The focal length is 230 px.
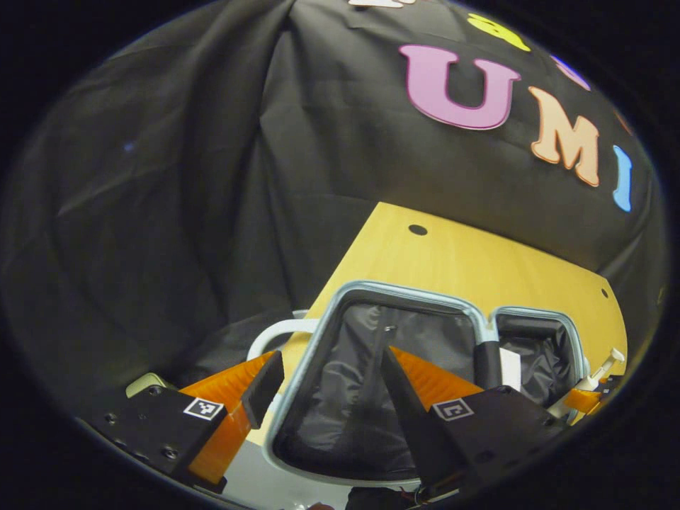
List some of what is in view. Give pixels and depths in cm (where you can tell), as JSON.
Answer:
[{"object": "suitcase", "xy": [401, 292], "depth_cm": 30.3}, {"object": "tube", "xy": [509, 367]}]

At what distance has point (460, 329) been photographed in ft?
0.865

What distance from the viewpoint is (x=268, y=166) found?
64.9 cm

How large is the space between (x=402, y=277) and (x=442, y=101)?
523 mm

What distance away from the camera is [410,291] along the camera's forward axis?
30.0 centimetres

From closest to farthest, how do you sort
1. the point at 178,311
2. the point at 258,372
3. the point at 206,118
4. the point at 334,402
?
the point at 258,372
the point at 334,402
the point at 206,118
the point at 178,311

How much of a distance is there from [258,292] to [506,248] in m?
0.880

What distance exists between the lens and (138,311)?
385 mm

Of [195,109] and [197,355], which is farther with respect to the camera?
[197,355]

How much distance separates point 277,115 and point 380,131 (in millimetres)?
309

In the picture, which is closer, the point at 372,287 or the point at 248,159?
the point at 372,287

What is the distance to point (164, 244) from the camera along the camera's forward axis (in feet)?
1.396

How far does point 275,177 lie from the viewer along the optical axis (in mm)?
682

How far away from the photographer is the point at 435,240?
1.800 ft

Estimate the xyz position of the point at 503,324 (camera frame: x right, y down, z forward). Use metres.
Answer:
(0.257, 0.120, 0.271)

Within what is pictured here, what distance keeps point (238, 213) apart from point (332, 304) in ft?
1.730

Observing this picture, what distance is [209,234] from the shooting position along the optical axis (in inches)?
22.00

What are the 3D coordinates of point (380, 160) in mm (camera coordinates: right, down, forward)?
(120, -315, 606)
